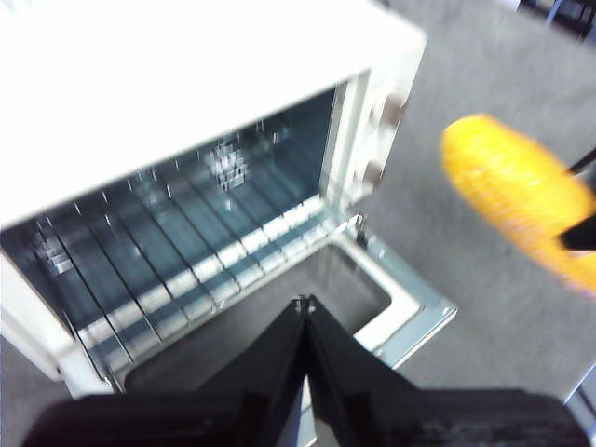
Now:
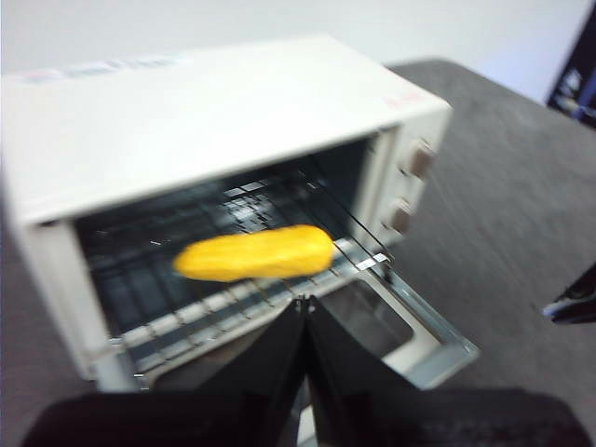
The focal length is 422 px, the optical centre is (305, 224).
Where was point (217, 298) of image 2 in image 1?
[179, 281]
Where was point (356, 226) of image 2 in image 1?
[326, 183]
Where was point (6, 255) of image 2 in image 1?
out of view
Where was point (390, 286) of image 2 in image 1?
[364, 247]
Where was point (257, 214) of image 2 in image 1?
[215, 175]
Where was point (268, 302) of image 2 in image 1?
[236, 281]
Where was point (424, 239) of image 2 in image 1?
[397, 184]
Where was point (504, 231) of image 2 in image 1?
hidden
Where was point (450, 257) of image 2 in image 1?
[425, 202]
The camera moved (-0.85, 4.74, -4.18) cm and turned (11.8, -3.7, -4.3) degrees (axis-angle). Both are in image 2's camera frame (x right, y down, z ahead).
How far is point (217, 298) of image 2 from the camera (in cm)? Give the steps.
Match in image 1: (179, 281)
Lens distortion: small
With the camera's turn undone = (179, 281) rotated by (-11.8, 3.7, 4.3) degrees = (196, 362)
Shift in y = 362 - 298 = 64 px
Pixels from centre = 362 - 224 = 138 px
Depth = (focal length × move down - pixels from centre × move ahead) / shift = (422 × 4.74 - 138 × (-4.18)) / 64 = (2000.28 - (-576.84)) / 64 = 2577.12 / 64 = 40.3 cm
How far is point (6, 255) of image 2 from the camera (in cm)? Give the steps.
Match in image 1: out of view, so can't triangulate
Estimated depth ≈ 47.4 cm
